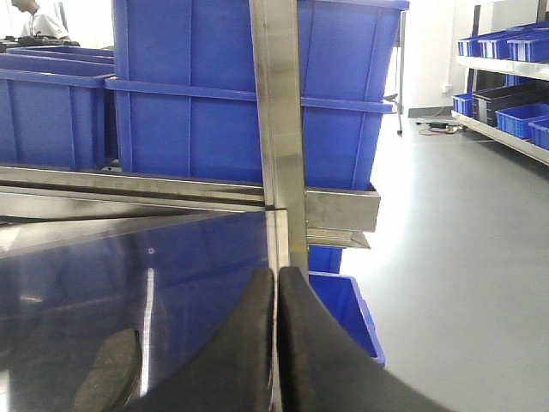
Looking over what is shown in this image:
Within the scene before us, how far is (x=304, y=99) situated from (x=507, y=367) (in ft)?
4.382

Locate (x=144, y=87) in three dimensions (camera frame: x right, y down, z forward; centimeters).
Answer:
(-20.4, -16.6, 67.0)

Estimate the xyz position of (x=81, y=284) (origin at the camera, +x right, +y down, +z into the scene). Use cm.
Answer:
(-21.2, 10.0, 47.4)

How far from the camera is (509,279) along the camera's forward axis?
1999 millimetres

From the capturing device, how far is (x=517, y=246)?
2289 mm

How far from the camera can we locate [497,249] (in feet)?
7.457

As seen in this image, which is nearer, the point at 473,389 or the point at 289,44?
the point at 289,44

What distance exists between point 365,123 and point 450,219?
2160 mm

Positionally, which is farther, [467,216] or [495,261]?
[467,216]

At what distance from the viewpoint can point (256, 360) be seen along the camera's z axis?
7.6cm

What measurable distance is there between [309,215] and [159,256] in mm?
282

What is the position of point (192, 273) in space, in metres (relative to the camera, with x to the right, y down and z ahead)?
(-0.093, 0.090, 0.483)

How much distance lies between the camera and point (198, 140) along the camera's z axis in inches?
28.31

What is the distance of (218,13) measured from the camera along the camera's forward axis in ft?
2.133

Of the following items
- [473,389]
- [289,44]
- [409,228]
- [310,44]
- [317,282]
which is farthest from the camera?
[409,228]

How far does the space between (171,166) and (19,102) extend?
10.23 inches

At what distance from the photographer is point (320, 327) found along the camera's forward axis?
8.6 centimetres

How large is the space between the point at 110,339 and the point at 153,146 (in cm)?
42.0

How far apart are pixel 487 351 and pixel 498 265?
0.676 m

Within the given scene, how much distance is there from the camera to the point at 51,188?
2.296 ft

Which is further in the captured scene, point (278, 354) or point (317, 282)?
point (317, 282)

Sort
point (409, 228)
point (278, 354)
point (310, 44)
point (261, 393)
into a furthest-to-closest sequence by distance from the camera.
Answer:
point (409, 228) > point (310, 44) > point (278, 354) > point (261, 393)

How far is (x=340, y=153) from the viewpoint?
28.88 inches
